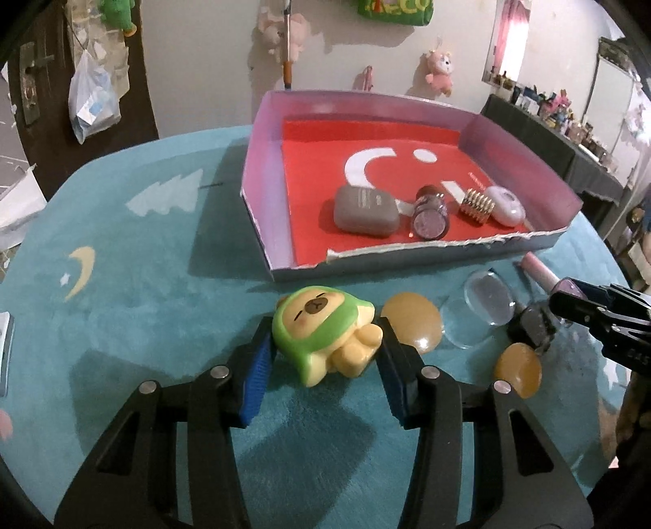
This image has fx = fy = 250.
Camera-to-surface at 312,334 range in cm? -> 9.3 cm
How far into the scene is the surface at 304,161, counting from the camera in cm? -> 25.5 cm
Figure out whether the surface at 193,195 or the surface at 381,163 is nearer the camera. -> the surface at 193,195
